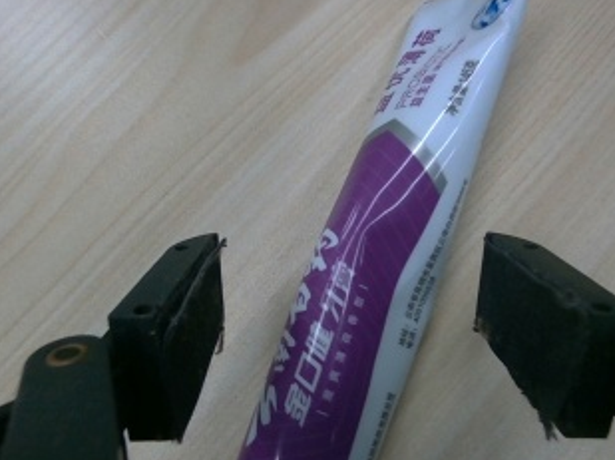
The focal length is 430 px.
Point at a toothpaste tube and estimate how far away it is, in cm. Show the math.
Pixel: (361, 309)
Edge pixels: (333, 213), (445, 253)
Size in pixels = √((445 - 333)² + (253 - 213)²) = 119 px
Physical size ≈ 3.1 cm
Distance = focal length × physical size / size in pixels = 430 × 3.1 / 119 = 11.2 cm
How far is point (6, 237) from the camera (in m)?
0.148
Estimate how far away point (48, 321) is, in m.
0.139
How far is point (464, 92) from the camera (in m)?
0.110
